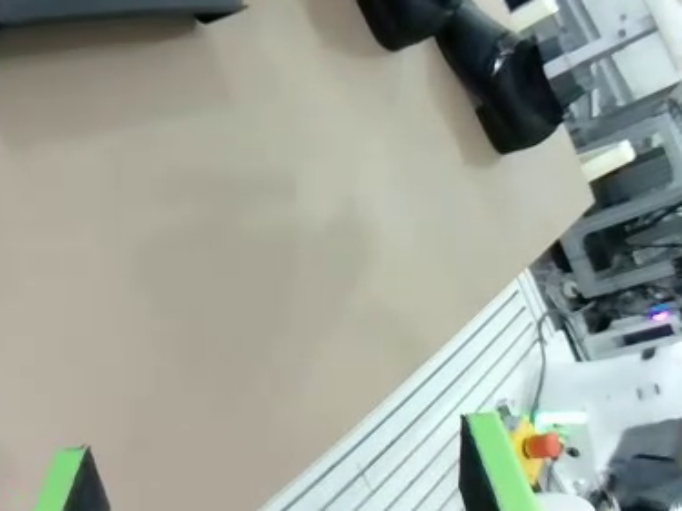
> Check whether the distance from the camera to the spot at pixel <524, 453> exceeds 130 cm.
No
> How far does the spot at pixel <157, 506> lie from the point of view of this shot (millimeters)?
Close to 415 mm.
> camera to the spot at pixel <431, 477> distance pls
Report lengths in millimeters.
815 mm from the camera.
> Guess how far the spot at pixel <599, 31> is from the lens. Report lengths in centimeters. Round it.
Its depth is about 365 cm.
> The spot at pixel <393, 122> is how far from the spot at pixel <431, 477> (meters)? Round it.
About 0.44 m, straight-line.
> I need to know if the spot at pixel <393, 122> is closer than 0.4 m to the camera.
No
